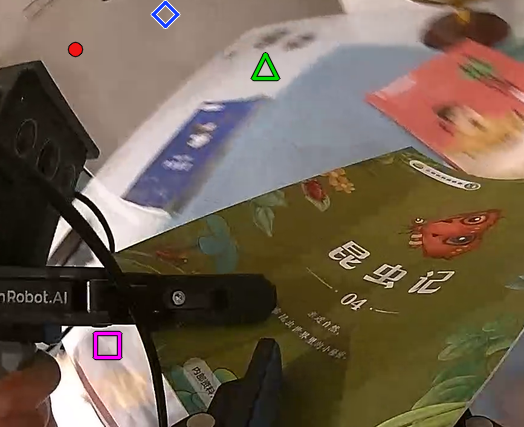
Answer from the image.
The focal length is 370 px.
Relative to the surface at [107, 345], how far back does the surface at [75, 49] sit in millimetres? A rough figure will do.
966 mm
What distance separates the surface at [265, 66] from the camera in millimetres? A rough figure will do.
663 mm
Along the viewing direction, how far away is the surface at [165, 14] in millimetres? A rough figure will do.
1530 mm
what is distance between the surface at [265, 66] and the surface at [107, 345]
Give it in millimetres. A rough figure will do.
534 mm
